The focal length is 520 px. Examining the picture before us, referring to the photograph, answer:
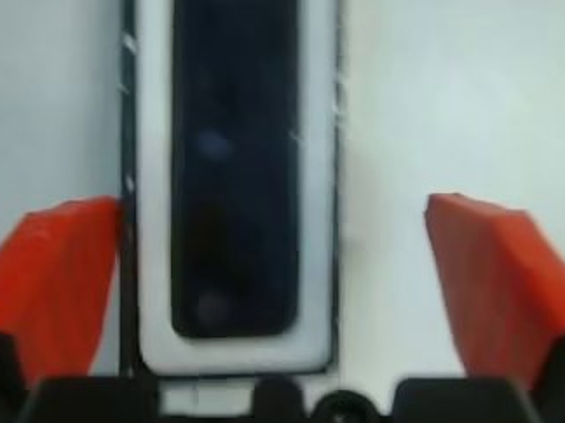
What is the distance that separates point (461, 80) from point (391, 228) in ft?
0.14

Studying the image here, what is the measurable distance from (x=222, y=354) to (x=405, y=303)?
0.170 ft

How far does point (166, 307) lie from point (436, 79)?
0.294 ft

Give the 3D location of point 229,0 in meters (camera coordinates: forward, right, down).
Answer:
(0.113, -0.011, -0.044)

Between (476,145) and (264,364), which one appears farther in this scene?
(476,145)

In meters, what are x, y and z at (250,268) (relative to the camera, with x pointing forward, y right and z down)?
(0.111, -0.007, 0.012)

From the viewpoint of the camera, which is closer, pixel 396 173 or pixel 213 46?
pixel 213 46

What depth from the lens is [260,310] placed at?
0.11 m

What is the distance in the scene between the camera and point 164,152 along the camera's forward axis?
4.32 inches

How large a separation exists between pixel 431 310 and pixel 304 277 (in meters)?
0.04

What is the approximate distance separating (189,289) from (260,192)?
2.6cm

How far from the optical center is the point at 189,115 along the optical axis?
11.1 centimetres

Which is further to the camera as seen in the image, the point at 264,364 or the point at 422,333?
the point at 422,333

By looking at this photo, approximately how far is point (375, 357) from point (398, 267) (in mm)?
24

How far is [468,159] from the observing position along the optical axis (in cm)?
13.9

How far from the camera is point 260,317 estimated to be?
0.11 meters

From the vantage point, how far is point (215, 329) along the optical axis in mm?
109

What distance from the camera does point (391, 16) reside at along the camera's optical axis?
13.8 cm

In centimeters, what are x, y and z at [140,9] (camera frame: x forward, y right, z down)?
(11.0, -2.9, -4.1)

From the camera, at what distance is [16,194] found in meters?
0.12

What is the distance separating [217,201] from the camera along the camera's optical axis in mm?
111
